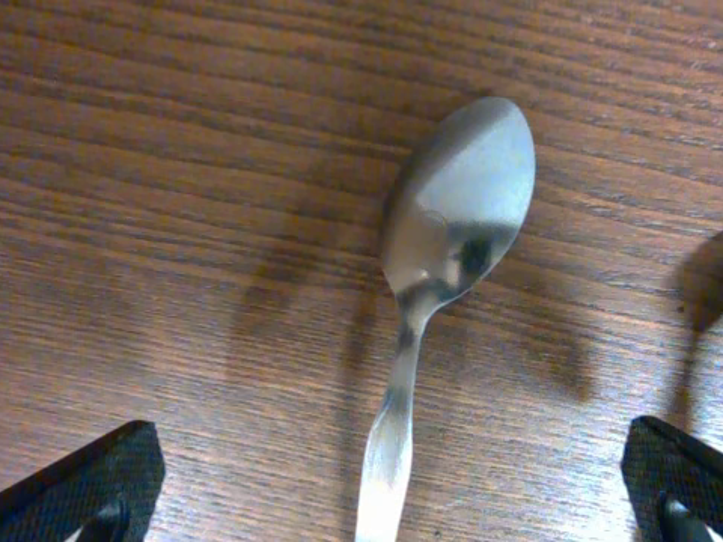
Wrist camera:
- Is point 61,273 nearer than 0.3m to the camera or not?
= yes
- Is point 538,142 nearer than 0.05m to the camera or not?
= no
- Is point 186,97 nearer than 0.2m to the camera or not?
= yes
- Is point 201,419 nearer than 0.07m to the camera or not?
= no
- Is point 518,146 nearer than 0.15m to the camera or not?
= yes
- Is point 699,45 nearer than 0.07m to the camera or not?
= no
